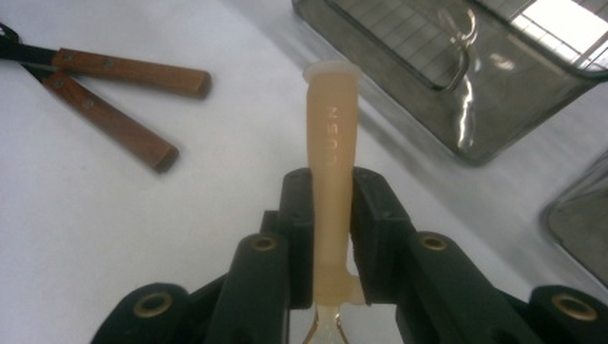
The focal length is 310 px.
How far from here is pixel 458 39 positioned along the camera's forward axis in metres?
0.110

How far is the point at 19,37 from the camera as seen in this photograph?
208mm

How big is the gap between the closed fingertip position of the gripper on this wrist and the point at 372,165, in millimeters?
58

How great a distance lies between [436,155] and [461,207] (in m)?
0.029

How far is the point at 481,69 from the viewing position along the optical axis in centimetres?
11.0

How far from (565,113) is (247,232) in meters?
0.179

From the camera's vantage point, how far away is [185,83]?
17.6 centimetres

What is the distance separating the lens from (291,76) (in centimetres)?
18.4

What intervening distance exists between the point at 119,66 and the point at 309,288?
178mm

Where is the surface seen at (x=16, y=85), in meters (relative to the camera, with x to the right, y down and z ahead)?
(-0.181, -0.055, 0.195)

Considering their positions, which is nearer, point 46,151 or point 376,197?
point 376,197

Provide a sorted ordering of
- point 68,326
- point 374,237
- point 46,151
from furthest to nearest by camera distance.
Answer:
point 46,151
point 68,326
point 374,237

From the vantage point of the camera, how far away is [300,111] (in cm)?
17.6

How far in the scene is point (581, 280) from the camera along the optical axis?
138 mm

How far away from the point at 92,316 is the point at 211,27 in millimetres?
175

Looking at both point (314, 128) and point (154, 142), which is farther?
point (154, 142)

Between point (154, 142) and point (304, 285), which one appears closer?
point (304, 285)

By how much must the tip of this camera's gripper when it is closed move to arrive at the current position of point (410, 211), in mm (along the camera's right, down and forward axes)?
(44, 13, 41)

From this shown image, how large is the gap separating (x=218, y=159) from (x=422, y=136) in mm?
110

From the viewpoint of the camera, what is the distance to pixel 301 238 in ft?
0.237

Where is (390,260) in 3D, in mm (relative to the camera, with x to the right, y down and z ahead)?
(21, 21, 74)

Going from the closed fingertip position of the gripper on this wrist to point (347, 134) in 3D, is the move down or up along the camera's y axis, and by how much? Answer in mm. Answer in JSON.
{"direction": "up", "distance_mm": 17}

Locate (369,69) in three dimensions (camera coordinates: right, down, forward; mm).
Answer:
(36, -57, 171)

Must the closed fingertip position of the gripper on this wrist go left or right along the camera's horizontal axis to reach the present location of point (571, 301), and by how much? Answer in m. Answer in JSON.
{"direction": "right", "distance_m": 0.039}

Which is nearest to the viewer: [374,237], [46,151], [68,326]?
[374,237]

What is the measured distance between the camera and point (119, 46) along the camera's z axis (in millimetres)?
201

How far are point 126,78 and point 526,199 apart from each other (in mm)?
225
